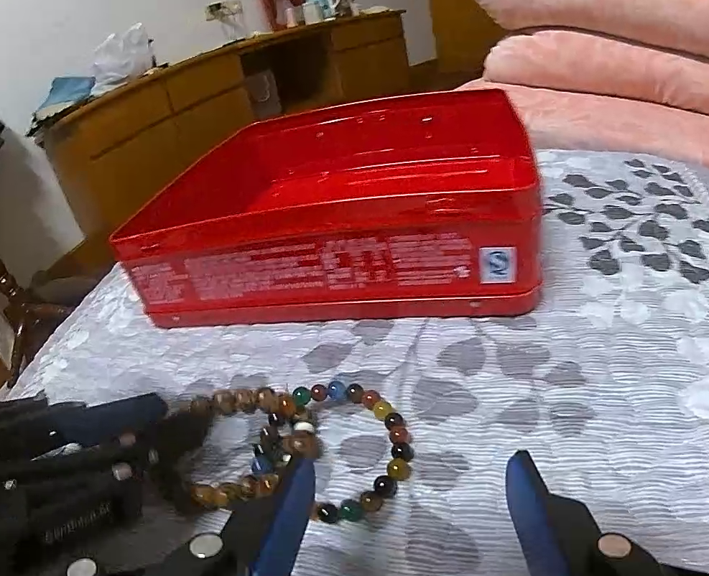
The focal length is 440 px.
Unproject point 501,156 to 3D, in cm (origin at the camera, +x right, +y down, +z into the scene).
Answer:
(12.8, -12.2, 37.4)

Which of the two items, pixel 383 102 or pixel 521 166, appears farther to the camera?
pixel 383 102

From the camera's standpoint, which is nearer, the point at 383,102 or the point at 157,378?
the point at 157,378

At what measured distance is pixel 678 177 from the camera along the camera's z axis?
0.302 meters

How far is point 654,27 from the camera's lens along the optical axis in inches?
22.89

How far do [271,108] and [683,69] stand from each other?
5.594 ft

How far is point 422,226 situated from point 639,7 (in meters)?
0.798

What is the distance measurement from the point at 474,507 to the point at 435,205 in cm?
12.1

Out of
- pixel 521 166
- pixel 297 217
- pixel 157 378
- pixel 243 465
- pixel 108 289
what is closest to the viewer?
pixel 243 465

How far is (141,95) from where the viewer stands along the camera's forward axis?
53.86 inches

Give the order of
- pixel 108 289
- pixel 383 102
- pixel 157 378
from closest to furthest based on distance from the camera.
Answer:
pixel 157 378 → pixel 108 289 → pixel 383 102

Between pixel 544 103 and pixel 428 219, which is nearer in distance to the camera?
pixel 428 219

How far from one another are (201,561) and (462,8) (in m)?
4.126

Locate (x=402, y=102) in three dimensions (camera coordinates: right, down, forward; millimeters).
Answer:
(38, -167, 370)

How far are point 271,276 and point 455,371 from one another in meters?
0.104

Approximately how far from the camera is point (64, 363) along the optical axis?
0.895 ft

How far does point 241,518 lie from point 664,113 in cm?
89.7

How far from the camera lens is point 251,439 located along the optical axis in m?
0.183

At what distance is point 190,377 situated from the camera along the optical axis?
0.226 metres

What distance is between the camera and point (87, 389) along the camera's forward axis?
24.0 centimetres

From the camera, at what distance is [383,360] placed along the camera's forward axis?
0.670 feet

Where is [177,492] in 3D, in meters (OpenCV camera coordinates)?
(-0.080, 0.084, 0.165)

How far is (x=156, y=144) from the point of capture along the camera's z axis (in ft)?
4.847
